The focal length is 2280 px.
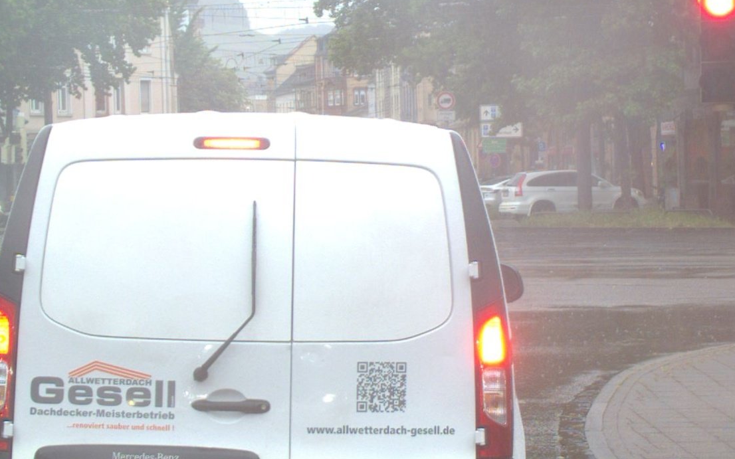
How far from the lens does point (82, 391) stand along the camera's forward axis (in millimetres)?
6890

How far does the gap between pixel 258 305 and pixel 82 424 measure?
26.0 inches

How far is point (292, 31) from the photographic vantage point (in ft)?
22.6

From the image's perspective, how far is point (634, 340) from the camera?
6930 millimetres

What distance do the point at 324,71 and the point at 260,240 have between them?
0.54 metres

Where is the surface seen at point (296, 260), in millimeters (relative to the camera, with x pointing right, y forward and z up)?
(-214, 6865, -93)

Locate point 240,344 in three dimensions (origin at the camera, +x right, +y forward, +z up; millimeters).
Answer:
(-383, 6850, -344)

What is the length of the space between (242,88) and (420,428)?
115cm

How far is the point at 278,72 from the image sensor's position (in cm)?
690

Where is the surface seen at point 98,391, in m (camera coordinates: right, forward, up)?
(-0.81, 6.86, -0.49)

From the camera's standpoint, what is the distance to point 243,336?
684cm

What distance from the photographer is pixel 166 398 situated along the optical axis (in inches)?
269

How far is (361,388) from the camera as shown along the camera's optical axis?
6853mm

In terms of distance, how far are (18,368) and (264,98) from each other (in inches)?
43.7

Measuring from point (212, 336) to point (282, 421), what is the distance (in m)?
0.33

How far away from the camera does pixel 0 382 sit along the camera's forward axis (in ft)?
22.5

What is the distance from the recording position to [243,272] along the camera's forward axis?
269 inches

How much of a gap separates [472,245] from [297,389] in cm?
69
